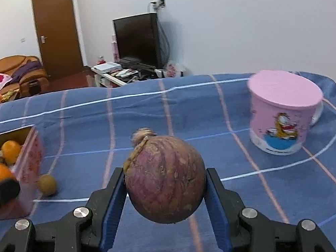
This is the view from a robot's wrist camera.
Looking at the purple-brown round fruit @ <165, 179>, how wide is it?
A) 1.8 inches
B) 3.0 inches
A)
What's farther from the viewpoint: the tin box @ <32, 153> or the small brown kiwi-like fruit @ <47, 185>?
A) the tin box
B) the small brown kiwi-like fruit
A)
